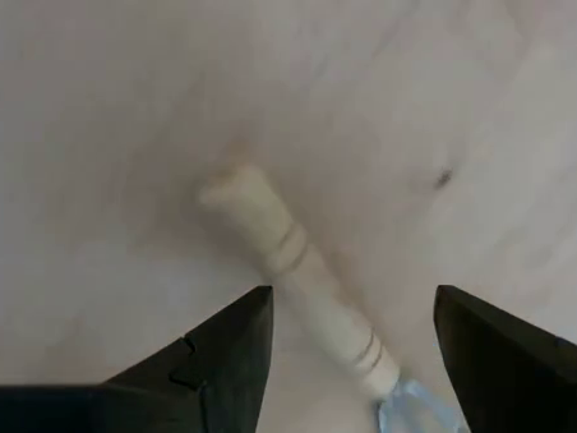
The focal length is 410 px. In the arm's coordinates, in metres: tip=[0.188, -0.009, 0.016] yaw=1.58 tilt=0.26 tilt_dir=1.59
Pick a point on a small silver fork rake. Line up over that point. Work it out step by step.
Small silver fork rake: pixel (304, 288)
Going straight down, the gripper lands at: (321, 257)
Gap right in the picture: about -0.006 m
Gap up in the picture: about -0.010 m
Picture right, in the arm's axes = (cos(yaw), sin(yaw)) = (cos(1.58), sin(1.58)) = (-0.009, 1.000)
Picture up, in the arm's axes = (-sin(yaw), cos(yaw)) = (-1.000, -0.009)
Move = gap right * picture right + gap up * picture up = -0.006 * (-0.009, 1.000) + (-0.010) * (-1.000, -0.009) = (0.010, -0.006) m
Goal = tip + move = (0.188, -0.009) + (0.010, -0.006) = (0.198, -0.015) m
Distance to move = sqrt(0.010^2 + (-0.006)^2) = 0.012 m
Lined up already (within 0.02 m)? 0.012 < 0.02, so yes
